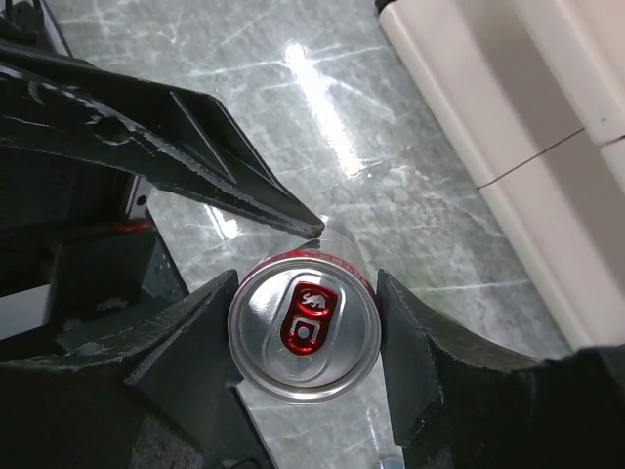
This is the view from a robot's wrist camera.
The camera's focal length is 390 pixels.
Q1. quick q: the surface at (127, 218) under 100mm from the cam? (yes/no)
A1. no

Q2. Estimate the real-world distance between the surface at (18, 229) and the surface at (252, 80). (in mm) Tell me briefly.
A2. About 360mm apart.

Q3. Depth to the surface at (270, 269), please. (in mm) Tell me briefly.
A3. That's 122mm.

